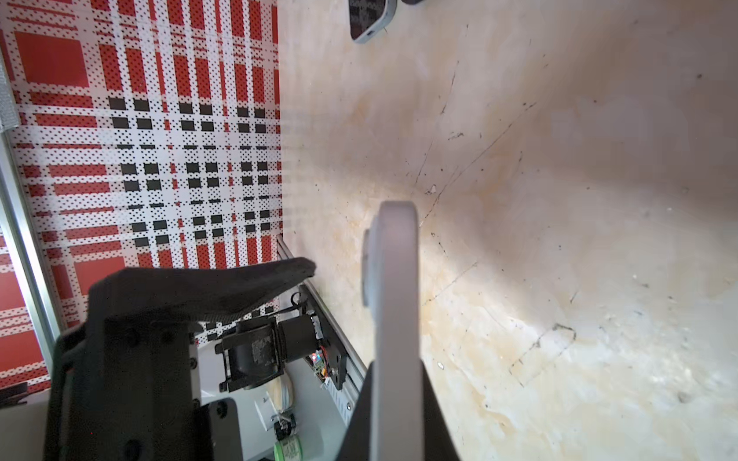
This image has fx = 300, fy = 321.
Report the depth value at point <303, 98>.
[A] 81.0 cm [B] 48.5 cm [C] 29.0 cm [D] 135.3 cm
B
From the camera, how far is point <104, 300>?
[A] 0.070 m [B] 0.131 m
B
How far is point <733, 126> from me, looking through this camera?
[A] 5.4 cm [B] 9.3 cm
B
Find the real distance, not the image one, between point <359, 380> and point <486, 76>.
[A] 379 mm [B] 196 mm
A
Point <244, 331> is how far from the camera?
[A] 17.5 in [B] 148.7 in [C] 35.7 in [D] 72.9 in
A
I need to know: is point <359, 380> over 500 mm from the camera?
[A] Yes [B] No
B
